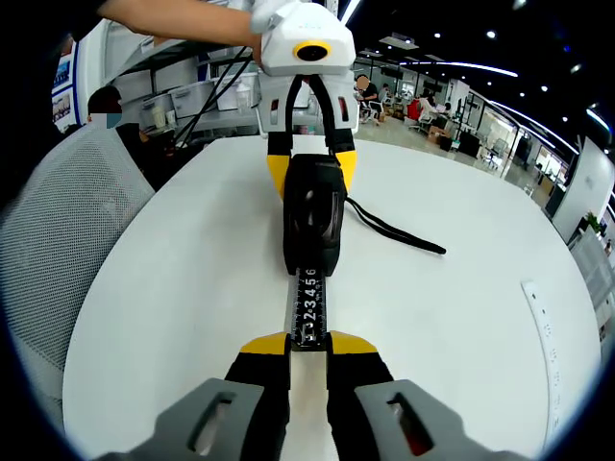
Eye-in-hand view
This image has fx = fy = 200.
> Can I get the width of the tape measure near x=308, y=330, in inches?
0.8in
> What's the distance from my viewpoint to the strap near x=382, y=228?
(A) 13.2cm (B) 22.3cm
(B)
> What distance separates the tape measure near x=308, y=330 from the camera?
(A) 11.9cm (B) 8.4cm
(A)
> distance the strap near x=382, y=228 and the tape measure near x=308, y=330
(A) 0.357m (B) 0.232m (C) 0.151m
(C)
